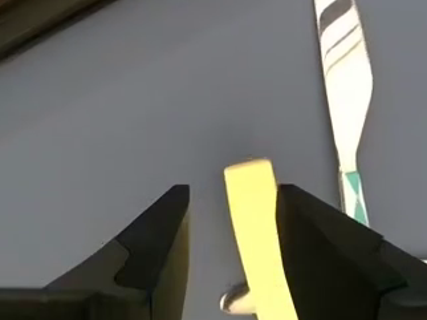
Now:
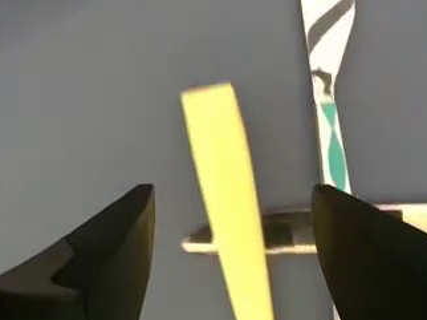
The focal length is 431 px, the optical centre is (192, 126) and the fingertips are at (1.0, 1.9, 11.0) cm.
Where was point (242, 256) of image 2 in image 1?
[273, 306]
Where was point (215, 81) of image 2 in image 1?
[253, 159]
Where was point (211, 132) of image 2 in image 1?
[251, 203]
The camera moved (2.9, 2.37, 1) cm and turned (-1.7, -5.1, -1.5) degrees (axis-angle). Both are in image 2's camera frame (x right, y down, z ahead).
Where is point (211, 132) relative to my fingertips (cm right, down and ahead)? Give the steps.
In image 1: (251, 203)
Lens distortion: small
Corrected for the turn = (251, 203) rotated by (1.7, 5.1, 1.5) degrees = (288, 193)
Parallax in x = 288 - 211 = 77 px
Pixels from centre = 288 - 192 = 96 px
Depth = (focal length * move right - pixels from centre * move ahead) / parallax = (431 * 2.9 - 96 * 1) / 77 = (1249.9 - 96) / 77 = 1153.9 / 77 = 15.0 cm
Right of the camera = (x - centre x) * depth / focal length = (211 - 192) * 15.0 / 431 = 0.7 cm
Down from the camera = (y - centre y) * depth / focal length = (132 - 126) * 15.0 / 431 = 0.2 cm
Offset = (right, down, depth) - fingertips = (0.7, 0.2, 15.0) - (1.0, 1.9, 11.0) = (-0.3, -1.7, 4.0) cm
Is that point where the fingertips would close? no
